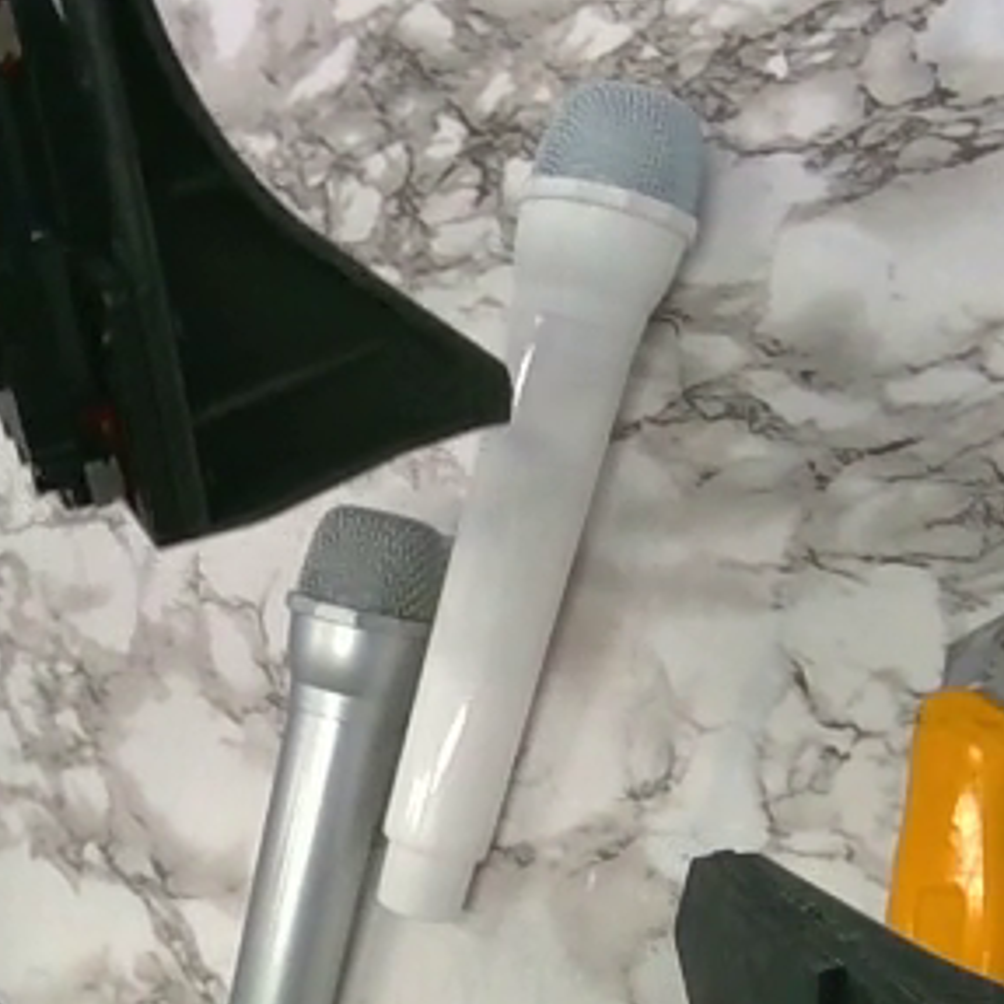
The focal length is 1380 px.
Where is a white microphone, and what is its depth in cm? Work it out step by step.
Pixel: (606, 218)
Edges: (381, 899), (650, 93)
Size in pixels = sqrt((650 - 381)^2 + (899 - 93)^2) = 850 px
Real size: about 24.0 cm
Depth = focal length * real size / size in pixels = 1380 * 24.0 / 850 = 39.0 cm
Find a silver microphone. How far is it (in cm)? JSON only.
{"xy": [365, 596], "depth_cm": 40.4}
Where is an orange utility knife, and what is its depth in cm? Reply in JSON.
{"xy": [963, 872], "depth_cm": 28.2}
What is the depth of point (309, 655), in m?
0.415
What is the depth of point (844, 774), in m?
0.325
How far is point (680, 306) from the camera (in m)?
0.381
